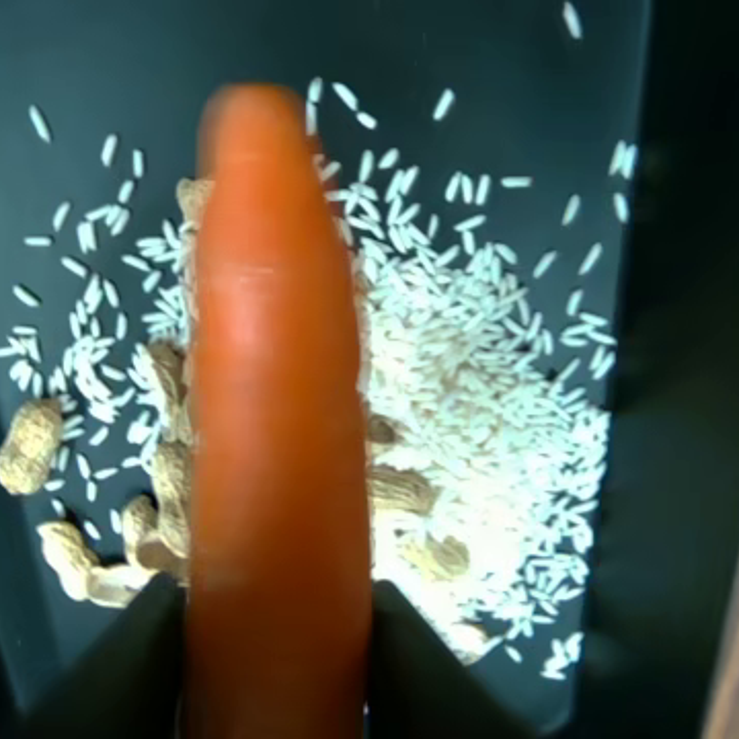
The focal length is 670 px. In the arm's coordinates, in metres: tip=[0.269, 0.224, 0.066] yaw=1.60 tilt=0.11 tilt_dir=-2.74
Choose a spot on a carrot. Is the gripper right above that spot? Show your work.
Carrot: at (280, 503)
Going straight down, the gripper lands at: (268, 607)
Error right in the picture ≈ 0.002 m
Error up in the picture ≈ 0.023 m
Picture right, in the arm's axes = (cos(yaw), sin(yaw)) = (cos(1.60), sin(1.60)) = (-0.029, 1.000)
Picture up, in the arm's axes = (-sin(yaw), cos(yaw)) = (-1.000, -0.029)
Move = error right * picture right + error up * picture up = 0.002 * (-0.029, 1.000) + 0.023 * (-1.000, -0.029) = (-0.023, 0.001) m
Goal = tip + move = (0.269, 0.224) + (-0.023, 0.001) = (0.246, 0.225) m
Distance to move = sqrt((-0.023)^2 + 0.001^2) = 0.023 m
Lined up (within 0.02 m)? 0.023 >= 0.02, so no
